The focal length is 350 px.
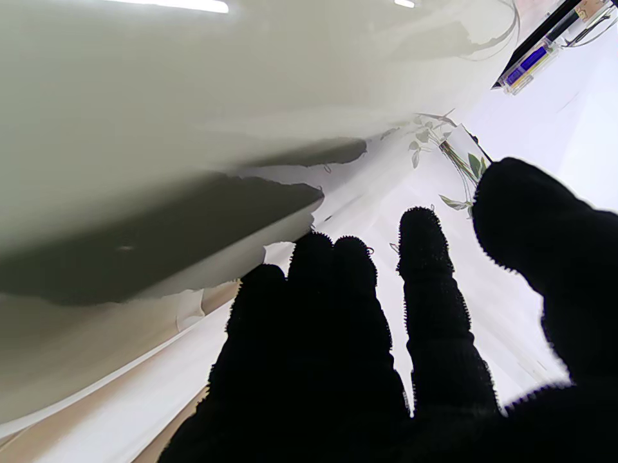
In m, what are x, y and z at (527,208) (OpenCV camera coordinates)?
(0.045, -0.005, 0.067)

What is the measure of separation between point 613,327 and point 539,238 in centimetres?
1.9

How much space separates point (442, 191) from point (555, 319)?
36.89 inches

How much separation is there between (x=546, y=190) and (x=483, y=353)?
66.9cm

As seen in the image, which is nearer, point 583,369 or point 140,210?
point 583,369

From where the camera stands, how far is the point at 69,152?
0.229 feet

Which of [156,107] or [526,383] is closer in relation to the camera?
[156,107]

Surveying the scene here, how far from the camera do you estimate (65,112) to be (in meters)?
0.07

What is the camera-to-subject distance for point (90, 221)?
3.24 inches

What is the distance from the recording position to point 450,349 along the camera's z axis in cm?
9.6

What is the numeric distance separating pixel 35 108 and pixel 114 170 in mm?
18

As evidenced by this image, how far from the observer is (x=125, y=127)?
0.238 feet

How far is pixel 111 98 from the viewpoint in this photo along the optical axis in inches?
2.65

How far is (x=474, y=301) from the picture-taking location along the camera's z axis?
71.4 centimetres

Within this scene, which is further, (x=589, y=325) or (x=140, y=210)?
(x=140, y=210)

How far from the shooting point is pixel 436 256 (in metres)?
0.11

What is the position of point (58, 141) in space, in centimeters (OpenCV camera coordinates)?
(-4.4, -1.6, 6.7)
